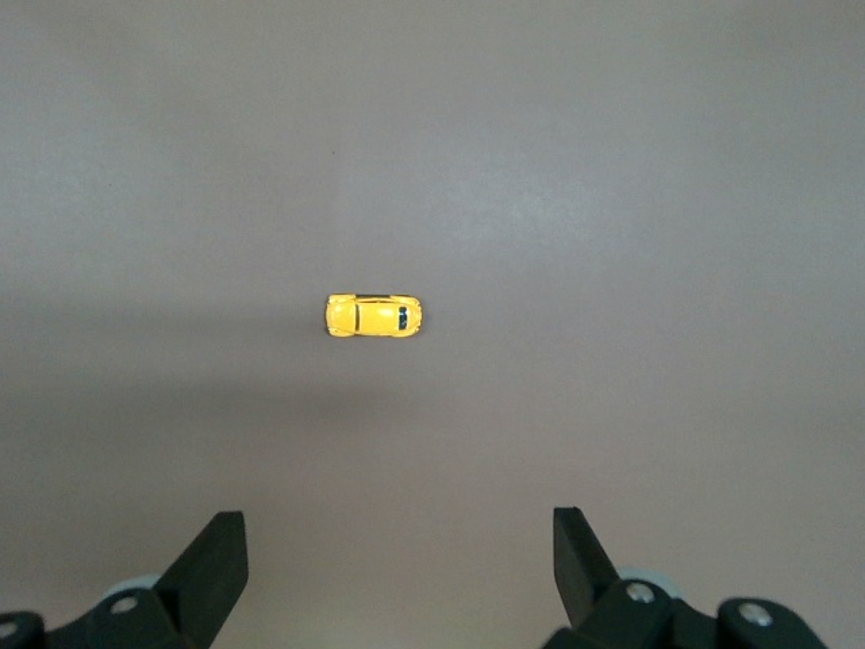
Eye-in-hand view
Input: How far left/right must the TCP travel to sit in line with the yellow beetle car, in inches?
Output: For the yellow beetle car: 2.9 inches to the left.
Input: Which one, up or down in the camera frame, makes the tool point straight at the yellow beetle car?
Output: Shift up.
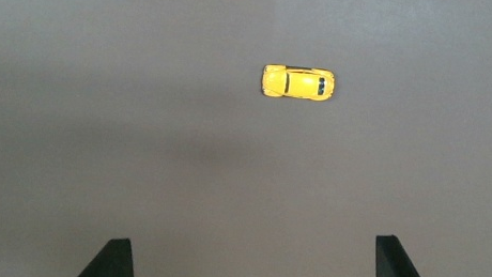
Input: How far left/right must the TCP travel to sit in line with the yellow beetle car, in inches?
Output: For the yellow beetle car: 0.5 inches to the right.
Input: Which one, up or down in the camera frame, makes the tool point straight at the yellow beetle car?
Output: Shift up.
